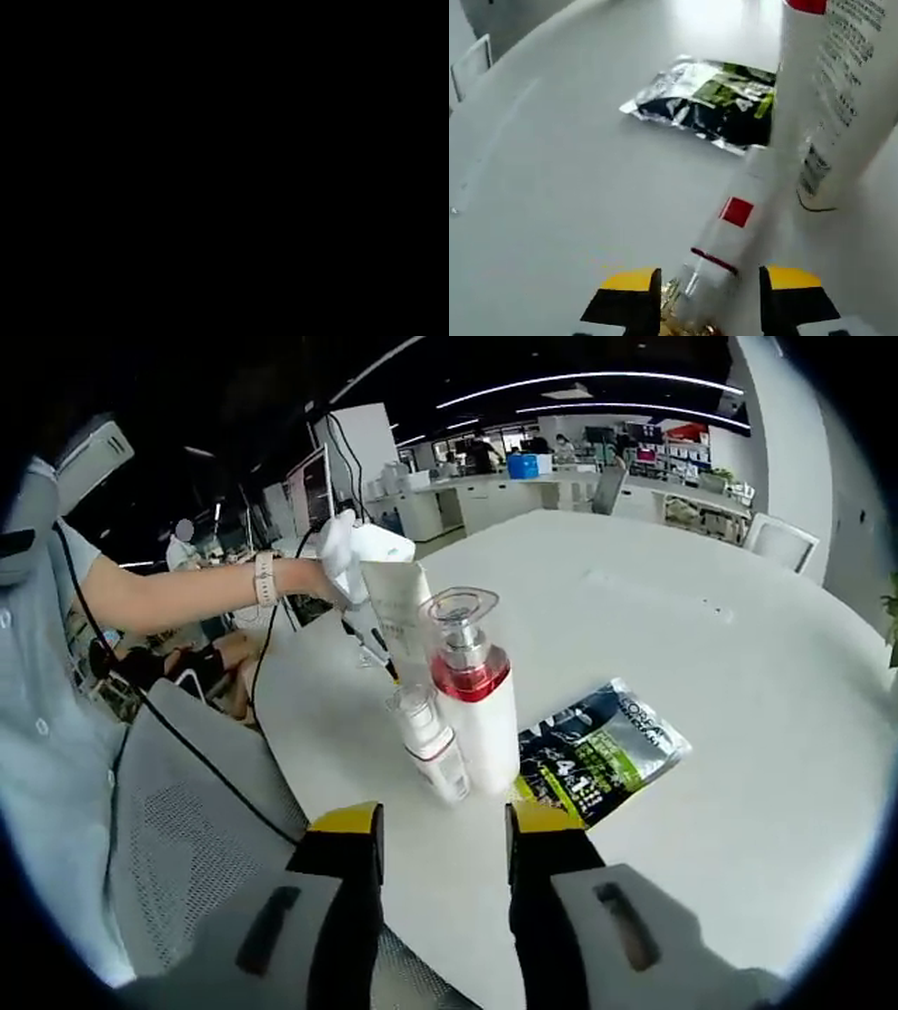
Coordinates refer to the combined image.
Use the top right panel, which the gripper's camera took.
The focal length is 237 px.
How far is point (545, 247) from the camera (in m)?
0.157
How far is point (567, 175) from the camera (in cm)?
19.8
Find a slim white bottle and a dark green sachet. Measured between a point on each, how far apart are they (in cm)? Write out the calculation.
Slim white bottle: pixel (736, 217), depth ≈ 12.5 cm
Dark green sachet: pixel (712, 99), depth ≈ 22.1 cm
Offset across the image ≈ 9.2 cm
Depth offset = 22.1 - 12.5 = 9.6 cm
Total distance = sqrt(offset across the image^2 + depth offset^2) = sqrt(9.2^2 + 9.6^2) = 13.3 cm
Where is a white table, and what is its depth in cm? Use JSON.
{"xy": [544, 183], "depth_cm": 19.7}
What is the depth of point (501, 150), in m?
0.246
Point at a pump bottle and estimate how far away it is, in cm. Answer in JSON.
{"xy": [798, 49], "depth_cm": 9.4}
